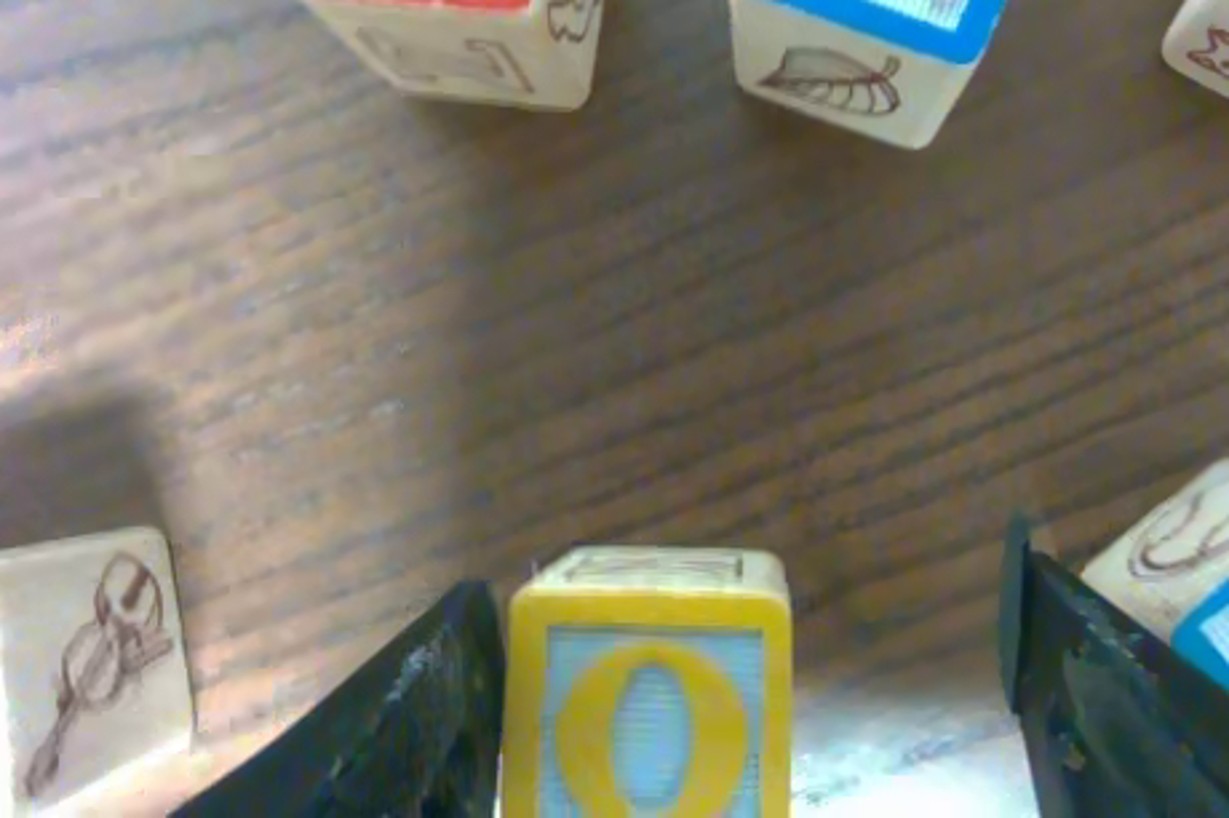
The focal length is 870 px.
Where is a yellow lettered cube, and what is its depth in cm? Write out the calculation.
Location: (650, 626)
Opposite edges: (508, 683), (789, 683)
Size in pixels = 789 − 508 = 281 px
Real size ≈ 2.8 cm
Distance = focal length × real size ÷ size in pixels = 870 × 2.8 ÷ 281 = 8.7 cm
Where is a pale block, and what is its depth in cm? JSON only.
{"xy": [38, 680], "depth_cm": 9.5}
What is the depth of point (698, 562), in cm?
10.6
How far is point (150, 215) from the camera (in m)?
0.126
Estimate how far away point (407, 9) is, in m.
0.099
